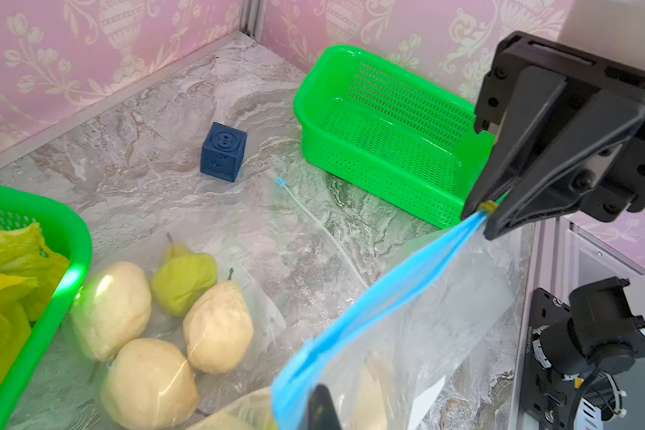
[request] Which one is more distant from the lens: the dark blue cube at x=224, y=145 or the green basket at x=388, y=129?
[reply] Between the dark blue cube at x=224, y=145 and the green basket at x=388, y=129, the one lying at greater depth is the green basket.
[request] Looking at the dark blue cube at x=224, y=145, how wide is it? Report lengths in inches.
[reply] The span of the dark blue cube at x=224, y=145 from edge to edge is 2.3in.
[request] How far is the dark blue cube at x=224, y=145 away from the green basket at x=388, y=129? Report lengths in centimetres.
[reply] The real-world distance between the dark blue cube at x=224, y=145 and the green basket at x=388, y=129 is approximately 35.5cm.
